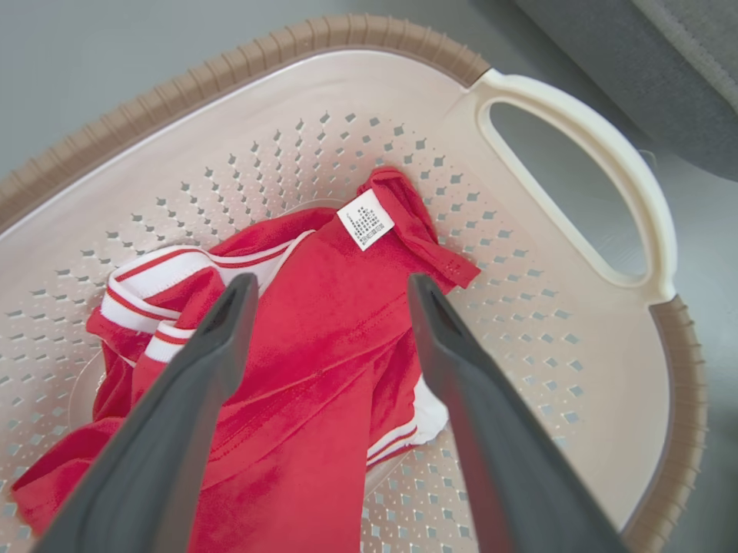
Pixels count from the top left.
(1) I'd like the distance from the camera to the label @ (366, 220).
Solution: Around 0.186 meters
(2) I'd like the distance from the camera to point (230, 67).
Solution: Around 0.122 meters
(3) I'd like the distance from the camera to the red clothing @ (320, 368).
Solution: Around 0.174 meters
(4) I'd like the distance from the camera to point (286, 373).
Solution: Around 0.170 meters
(5) I'd like the distance from the camera to point (663, 350).
Solution: Around 0.145 meters
(6) I'd like the distance from the camera to point (309, 91).
Solution: Around 0.153 meters
